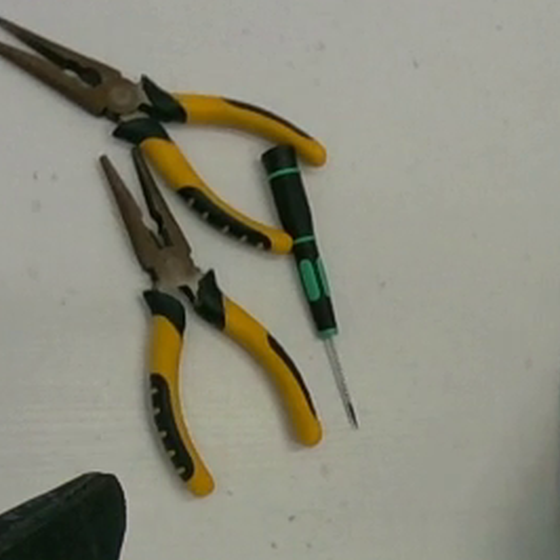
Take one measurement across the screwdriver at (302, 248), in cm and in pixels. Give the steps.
Real size ≈ 13.4 cm
Opposite edges: (276, 146), (343, 407)
Size in the image = √((343 − 276)² + (407 − 146)²) = 269 px
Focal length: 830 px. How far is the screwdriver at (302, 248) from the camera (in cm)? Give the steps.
Distance from the camera = focal length × real size ÷ size in the image = 830 × 13.4 ÷ 269 = 41.3 cm
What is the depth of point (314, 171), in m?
0.431
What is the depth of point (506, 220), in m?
0.486
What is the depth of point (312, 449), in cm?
40.7
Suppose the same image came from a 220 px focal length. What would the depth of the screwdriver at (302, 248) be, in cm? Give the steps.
Distance from the camera = focal length × real size ÷ size in the image = 220 × 13.4 ÷ 269 = 11.0 cm
